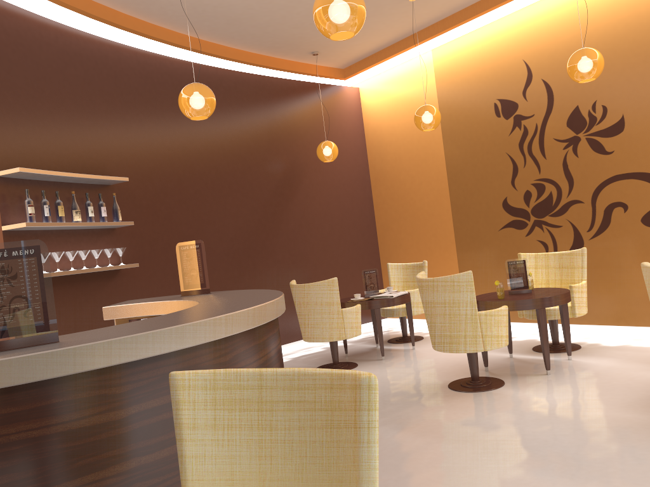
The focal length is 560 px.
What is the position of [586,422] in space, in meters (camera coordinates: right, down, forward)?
(1.71, 1.17, 3.67)

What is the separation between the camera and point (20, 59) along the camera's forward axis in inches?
195

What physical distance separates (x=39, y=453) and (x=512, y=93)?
6434 millimetres

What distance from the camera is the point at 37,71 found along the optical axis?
5115 mm

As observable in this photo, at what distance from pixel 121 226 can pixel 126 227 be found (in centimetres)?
21

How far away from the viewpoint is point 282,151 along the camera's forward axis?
25.9 ft

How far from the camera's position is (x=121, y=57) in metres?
6.07

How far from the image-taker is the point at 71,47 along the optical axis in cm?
551

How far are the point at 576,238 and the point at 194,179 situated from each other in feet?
14.8

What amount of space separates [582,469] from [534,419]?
85cm

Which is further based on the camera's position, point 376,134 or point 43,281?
point 376,134

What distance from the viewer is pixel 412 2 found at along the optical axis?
6442 millimetres

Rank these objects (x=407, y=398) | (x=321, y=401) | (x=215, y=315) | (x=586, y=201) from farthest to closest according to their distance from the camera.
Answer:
(x=586, y=201) → (x=407, y=398) → (x=215, y=315) → (x=321, y=401)

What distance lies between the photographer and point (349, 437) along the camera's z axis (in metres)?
1.52

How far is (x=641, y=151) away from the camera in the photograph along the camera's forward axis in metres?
5.80

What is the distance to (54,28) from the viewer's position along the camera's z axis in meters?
5.36

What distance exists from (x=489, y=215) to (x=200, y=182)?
370cm

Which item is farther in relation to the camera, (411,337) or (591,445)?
(411,337)

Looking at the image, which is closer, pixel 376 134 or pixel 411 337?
pixel 411 337

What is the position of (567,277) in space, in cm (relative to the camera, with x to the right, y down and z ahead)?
(260, 36, 605)

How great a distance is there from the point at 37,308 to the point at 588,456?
293cm

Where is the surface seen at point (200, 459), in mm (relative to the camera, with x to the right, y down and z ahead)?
(-381, 660, 1720)

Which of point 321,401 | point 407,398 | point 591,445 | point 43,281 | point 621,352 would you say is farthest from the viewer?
point 621,352
